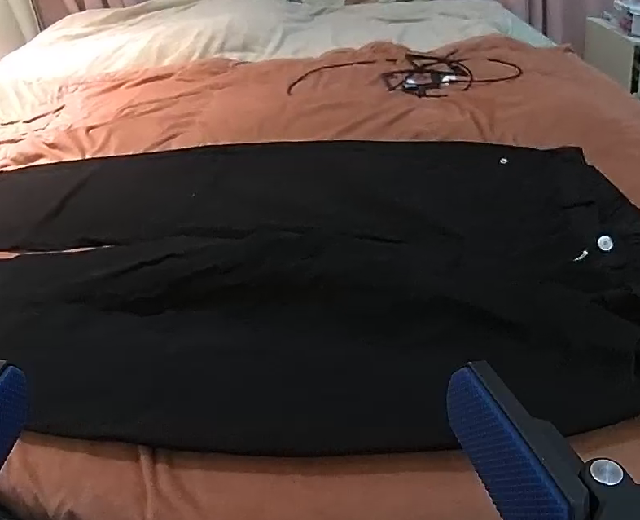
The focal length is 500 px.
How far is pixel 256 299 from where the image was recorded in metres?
0.370

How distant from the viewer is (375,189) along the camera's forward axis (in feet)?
1.598

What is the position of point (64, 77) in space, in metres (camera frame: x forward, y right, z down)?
(1.093, -0.615, -0.445)

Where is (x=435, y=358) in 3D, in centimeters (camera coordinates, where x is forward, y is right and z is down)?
(31.7, 7.4, 6.2)

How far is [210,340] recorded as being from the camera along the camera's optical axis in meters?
0.340

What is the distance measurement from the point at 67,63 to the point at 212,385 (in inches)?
45.55

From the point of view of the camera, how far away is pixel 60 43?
125.1 cm

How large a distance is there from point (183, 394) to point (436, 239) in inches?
9.18

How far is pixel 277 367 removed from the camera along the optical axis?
317mm

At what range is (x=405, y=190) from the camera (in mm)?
480

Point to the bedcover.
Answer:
(162,103)

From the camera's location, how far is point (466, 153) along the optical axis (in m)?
0.532

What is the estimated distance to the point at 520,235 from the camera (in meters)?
0.412
